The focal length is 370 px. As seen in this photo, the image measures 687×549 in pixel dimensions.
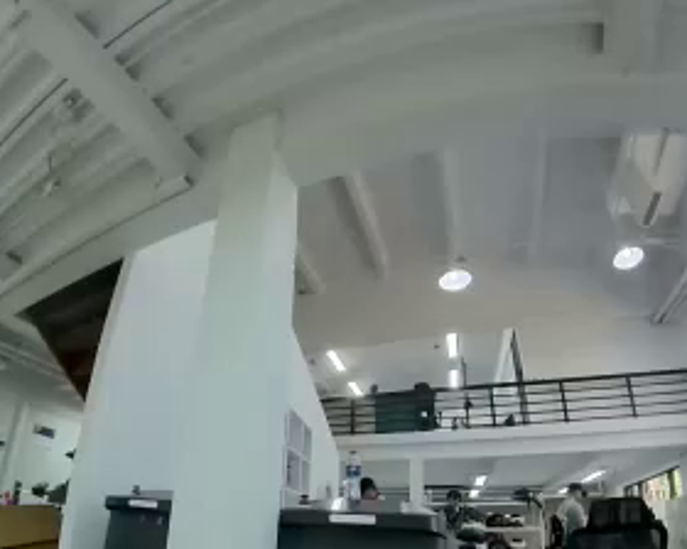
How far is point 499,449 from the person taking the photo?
17.639ft

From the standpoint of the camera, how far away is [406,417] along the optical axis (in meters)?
6.154

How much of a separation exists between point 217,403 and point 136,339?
100.9 centimetres

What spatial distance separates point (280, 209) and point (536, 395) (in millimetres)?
5845

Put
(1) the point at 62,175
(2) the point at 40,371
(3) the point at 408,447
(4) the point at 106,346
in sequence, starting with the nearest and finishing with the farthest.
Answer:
(4) the point at 106,346
(1) the point at 62,175
(2) the point at 40,371
(3) the point at 408,447

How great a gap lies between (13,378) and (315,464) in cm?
343.9

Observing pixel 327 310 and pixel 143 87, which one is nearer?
pixel 143 87

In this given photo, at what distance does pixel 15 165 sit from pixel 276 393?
1922 millimetres

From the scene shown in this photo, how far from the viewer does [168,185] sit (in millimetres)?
1661

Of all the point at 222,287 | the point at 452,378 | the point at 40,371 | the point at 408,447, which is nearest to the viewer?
the point at 222,287

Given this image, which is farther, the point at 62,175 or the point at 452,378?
the point at 452,378

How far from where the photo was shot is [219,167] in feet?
5.557

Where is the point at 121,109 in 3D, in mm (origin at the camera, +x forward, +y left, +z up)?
(1399, 840, 738)

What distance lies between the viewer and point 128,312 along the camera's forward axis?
166.6 centimetres

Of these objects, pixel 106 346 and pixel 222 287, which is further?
pixel 106 346

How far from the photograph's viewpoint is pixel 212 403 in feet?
2.958

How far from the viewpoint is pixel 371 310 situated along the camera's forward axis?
22.737 ft

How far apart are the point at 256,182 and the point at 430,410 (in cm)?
567.5

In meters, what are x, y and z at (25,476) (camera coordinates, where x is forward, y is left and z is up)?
(2.530, 3.278, -1.868)

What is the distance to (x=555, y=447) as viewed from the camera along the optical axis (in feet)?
17.004

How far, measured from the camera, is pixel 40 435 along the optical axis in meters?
2.900

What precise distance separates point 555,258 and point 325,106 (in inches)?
234.03

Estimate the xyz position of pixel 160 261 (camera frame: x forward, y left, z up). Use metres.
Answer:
(1.987, 1.005, 0.124)
